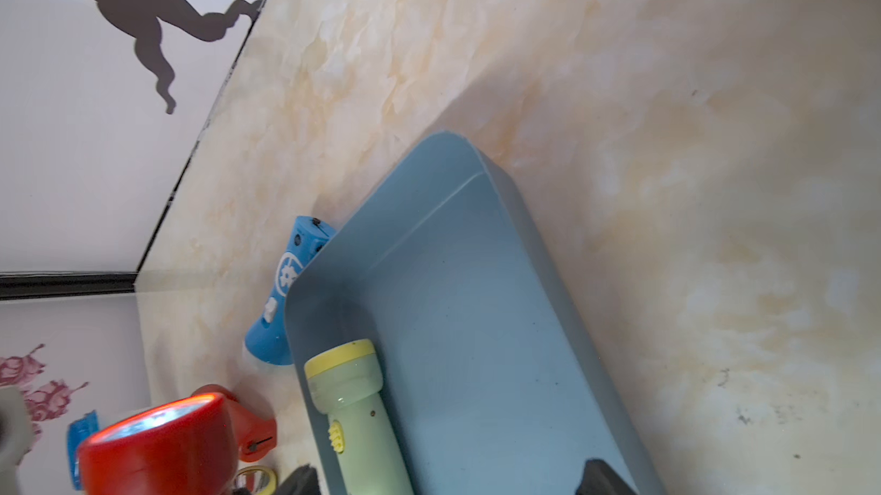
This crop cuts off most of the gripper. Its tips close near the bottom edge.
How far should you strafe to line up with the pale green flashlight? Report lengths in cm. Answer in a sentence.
To line the gripper up with the pale green flashlight, it needs to move 5.4 cm to the left.
